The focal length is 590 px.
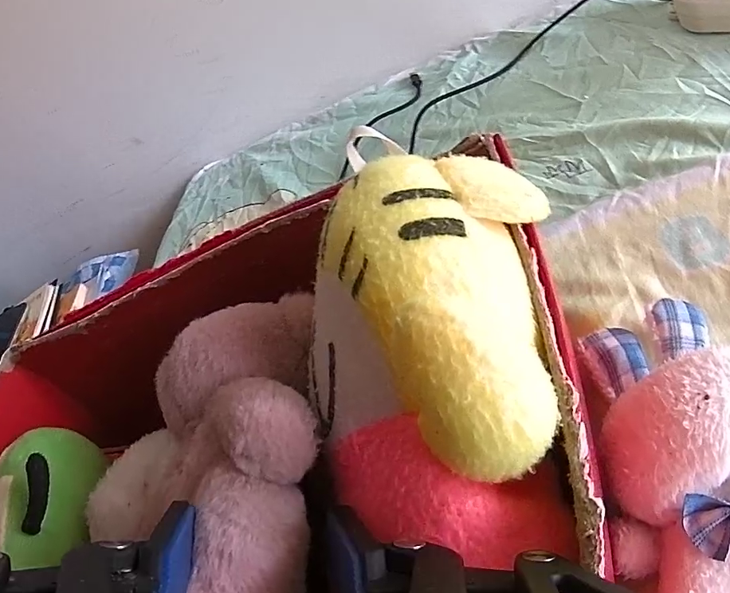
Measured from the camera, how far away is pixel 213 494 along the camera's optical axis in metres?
0.14

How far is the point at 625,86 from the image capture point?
0.41 meters

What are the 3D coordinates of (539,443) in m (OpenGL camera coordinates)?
(0.038, -0.030, -0.122)

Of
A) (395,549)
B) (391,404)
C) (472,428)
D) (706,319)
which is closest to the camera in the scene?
(395,549)

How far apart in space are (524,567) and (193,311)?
8.93 inches

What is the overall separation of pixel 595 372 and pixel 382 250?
15.4cm

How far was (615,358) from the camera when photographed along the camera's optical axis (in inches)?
9.86

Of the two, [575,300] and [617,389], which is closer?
[617,389]

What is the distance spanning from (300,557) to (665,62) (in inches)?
17.81

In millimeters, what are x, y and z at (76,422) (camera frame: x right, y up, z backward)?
(-180, -77, -336)

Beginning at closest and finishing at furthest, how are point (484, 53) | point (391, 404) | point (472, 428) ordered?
point (472, 428), point (391, 404), point (484, 53)

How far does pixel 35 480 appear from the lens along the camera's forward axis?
0.677 ft

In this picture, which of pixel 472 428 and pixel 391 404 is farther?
pixel 391 404

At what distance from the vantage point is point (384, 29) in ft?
1.86

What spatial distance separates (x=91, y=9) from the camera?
1.747ft

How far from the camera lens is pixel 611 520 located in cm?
19.2

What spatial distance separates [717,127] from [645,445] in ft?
0.87

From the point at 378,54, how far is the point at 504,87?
161mm

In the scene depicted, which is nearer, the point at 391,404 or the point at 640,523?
the point at 391,404

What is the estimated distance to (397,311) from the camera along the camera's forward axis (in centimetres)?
13.9

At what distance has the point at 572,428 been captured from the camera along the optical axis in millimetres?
125

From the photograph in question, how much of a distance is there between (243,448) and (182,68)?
1.822ft

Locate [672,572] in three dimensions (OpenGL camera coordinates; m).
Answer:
(0.109, -0.087, -0.167)
